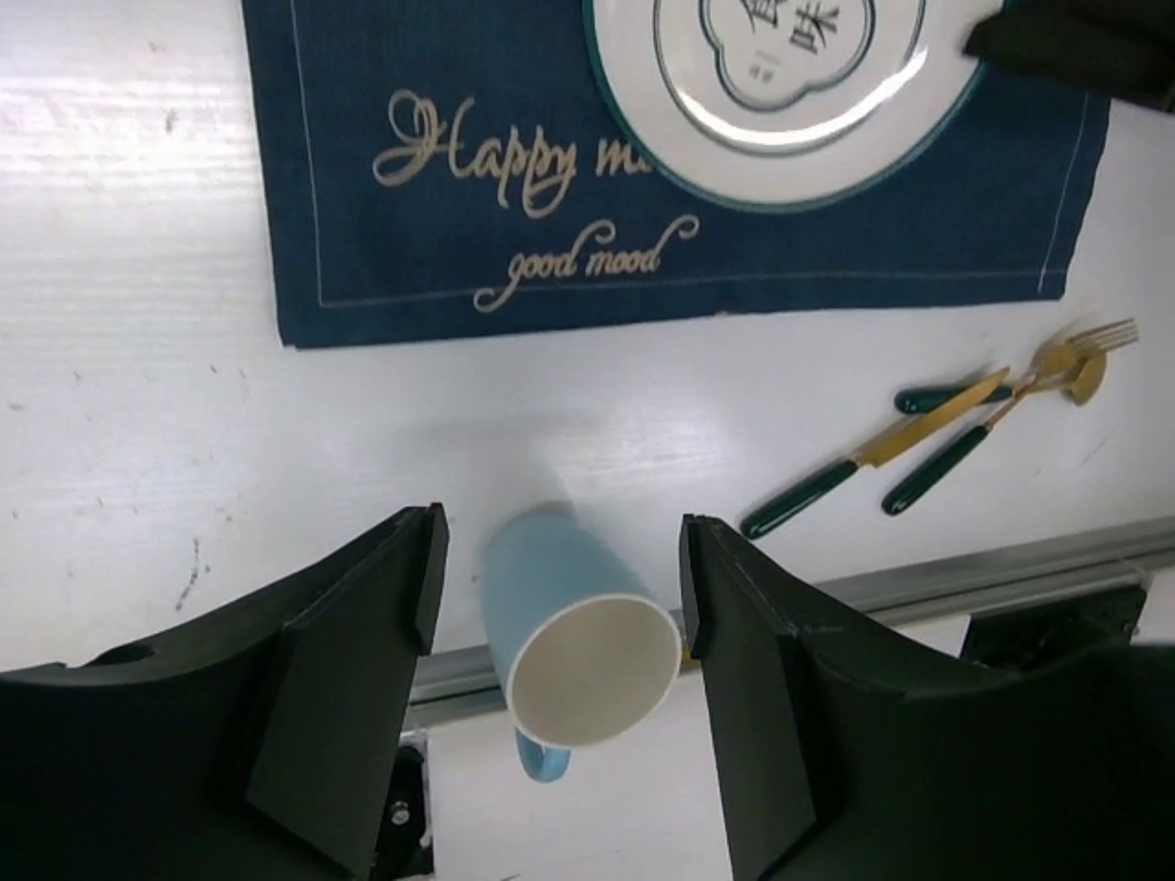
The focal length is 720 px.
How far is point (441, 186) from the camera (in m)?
0.315
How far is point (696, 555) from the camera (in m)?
0.138
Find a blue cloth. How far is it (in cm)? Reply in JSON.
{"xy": [390, 234], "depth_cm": 31.5}
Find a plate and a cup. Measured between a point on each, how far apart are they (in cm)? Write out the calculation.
Plate: at (773, 105), depth ≈ 34.7 cm
Cup: at (584, 646), depth ≈ 35.7 cm
Offset in the image plane ≈ 28.0 cm
Depth offset = 35.7 - 34.7 = 1.0 cm
Straight-line distance = sqrt(offset in the image plane^2 + depth offset^2) = sqrt(28.0^2 + 1.0^2) = 28.0 cm
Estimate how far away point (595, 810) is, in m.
0.489
